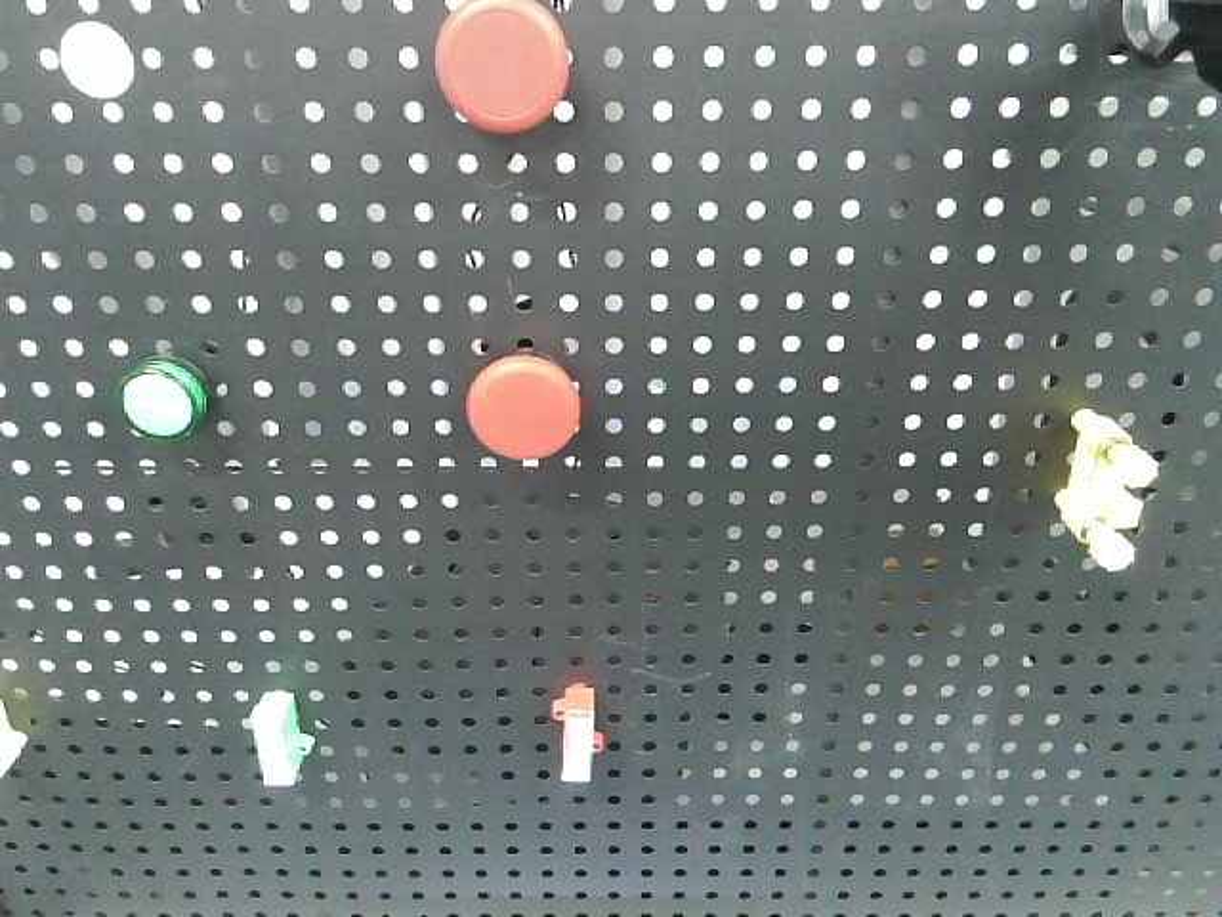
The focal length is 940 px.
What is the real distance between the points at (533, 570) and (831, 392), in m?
0.135
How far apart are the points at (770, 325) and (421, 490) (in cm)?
14.4
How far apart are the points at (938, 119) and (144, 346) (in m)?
0.283
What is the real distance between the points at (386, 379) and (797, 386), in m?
0.148
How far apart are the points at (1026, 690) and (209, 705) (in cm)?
35.2
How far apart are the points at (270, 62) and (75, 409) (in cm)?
14.7
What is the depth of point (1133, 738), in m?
0.415
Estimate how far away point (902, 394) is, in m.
0.344
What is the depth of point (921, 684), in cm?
40.4
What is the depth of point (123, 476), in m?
0.358
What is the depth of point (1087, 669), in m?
0.400
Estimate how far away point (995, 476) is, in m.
0.363
